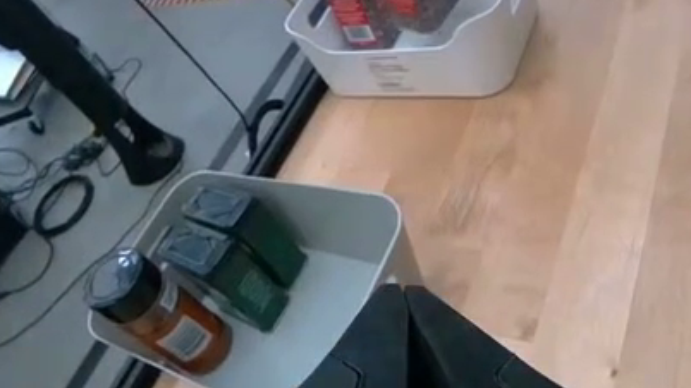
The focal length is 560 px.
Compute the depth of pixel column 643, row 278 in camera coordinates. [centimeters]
From the lens, pixel column 643, row 278 is about 31.7 centimeters away.

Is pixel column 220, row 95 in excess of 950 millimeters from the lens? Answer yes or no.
yes

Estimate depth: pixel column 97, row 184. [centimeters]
From where the picture was taken, pixel column 97, row 184 is about 222.0 centimeters away.

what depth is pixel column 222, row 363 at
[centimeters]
Pixel column 222, row 363 sits 39.2 centimeters from the camera.

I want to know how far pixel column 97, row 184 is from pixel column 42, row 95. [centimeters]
A string stretched from pixel column 97, row 184 to pixel column 42, row 95 would measure 93.0 centimeters.

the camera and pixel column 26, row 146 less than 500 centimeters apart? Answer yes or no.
yes

